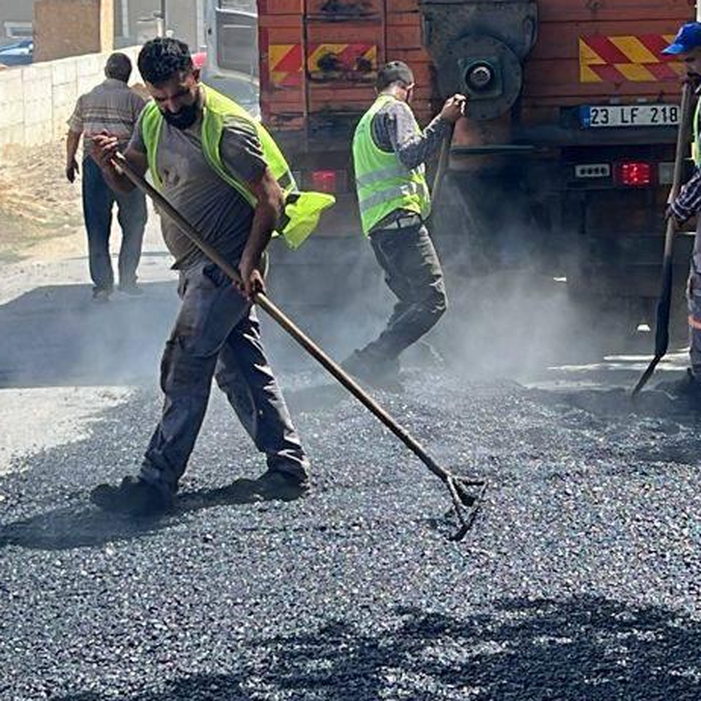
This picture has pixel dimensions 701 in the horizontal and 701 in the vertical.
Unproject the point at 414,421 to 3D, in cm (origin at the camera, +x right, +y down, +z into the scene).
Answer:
(27, 29, 788)

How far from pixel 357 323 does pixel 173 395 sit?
371 cm

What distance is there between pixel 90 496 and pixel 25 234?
33.9 ft

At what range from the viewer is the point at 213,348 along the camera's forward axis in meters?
6.68

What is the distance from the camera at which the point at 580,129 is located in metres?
9.79

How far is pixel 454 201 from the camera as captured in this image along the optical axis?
996 cm

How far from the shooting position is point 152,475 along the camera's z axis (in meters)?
6.60

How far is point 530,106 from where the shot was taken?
985 cm

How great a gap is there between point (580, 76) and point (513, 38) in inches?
17.5

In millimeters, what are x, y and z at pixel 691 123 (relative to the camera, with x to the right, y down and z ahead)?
(1575, -1049, 8623)

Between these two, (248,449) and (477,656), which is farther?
(248,449)

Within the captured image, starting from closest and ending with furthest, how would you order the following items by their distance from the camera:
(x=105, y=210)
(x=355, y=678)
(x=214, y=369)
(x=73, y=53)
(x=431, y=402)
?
(x=355, y=678)
(x=214, y=369)
(x=431, y=402)
(x=105, y=210)
(x=73, y=53)

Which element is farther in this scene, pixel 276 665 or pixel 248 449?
pixel 248 449

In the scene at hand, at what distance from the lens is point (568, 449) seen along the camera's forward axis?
7345 mm

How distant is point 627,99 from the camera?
384 inches

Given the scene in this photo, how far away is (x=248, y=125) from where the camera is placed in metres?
6.61

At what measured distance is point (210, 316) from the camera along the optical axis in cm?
666

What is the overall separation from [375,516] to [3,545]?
1.22 meters

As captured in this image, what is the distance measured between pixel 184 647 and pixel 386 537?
118 cm

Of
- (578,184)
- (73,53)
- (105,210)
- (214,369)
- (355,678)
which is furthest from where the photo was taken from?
(73,53)

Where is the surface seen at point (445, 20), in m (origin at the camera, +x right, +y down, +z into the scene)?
(0.49, -1.70, 9.68)

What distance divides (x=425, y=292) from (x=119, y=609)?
11.8ft

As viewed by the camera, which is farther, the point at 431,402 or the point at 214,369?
the point at 431,402
